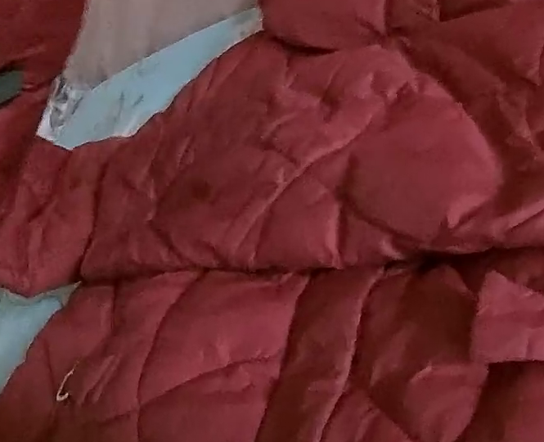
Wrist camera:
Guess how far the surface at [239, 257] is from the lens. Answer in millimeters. 277mm.
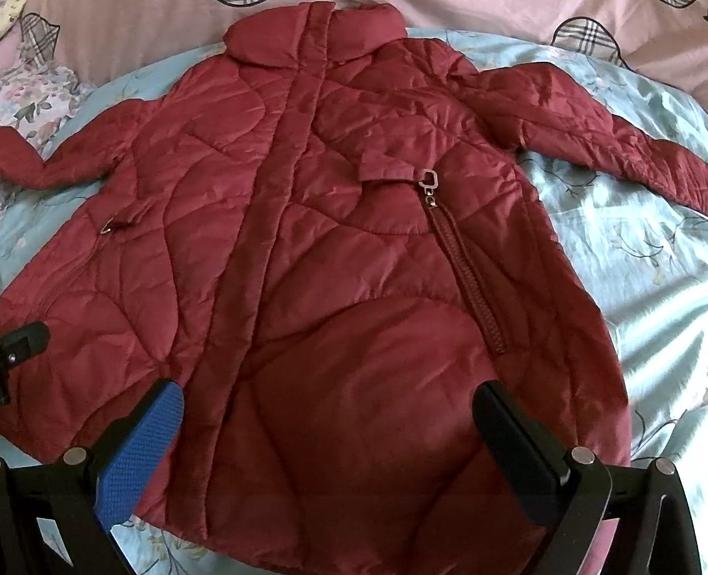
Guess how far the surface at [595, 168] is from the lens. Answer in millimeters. 294mm.
